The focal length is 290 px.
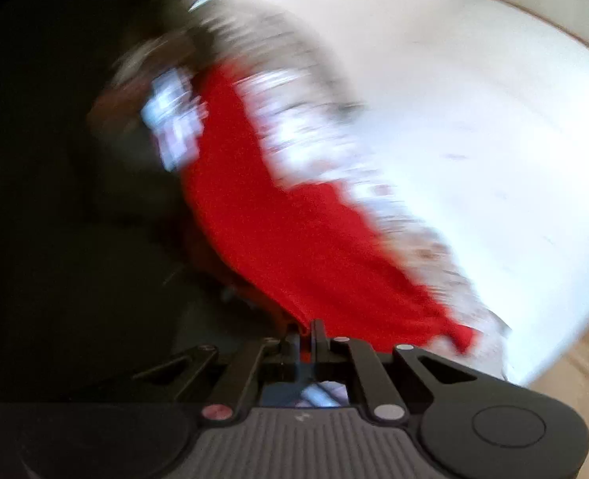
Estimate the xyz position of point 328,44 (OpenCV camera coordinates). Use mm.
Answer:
(227, -1386, 1737)

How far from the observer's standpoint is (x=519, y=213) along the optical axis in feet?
4.718

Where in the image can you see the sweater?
(285, 235)

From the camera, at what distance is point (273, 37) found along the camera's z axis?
4.971 feet

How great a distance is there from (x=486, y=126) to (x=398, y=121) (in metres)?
0.698

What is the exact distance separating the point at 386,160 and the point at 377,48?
3.166ft

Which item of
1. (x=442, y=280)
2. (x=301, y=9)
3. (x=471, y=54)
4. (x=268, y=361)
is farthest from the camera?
(x=471, y=54)

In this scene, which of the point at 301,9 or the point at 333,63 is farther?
the point at 333,63

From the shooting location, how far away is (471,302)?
93.3 cm

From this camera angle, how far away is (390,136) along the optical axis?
2.092 meters

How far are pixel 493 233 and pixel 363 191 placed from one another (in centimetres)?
110.0

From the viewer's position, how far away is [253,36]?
1.452m

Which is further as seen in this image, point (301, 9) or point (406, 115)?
point (406, 115)

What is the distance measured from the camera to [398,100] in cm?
210.7

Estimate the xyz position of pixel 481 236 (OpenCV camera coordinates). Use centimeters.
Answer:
(116.7, -3.2, 156.7)

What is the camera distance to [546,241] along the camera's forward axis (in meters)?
1.293

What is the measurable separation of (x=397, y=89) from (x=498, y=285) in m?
1.719

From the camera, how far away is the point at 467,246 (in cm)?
161.0
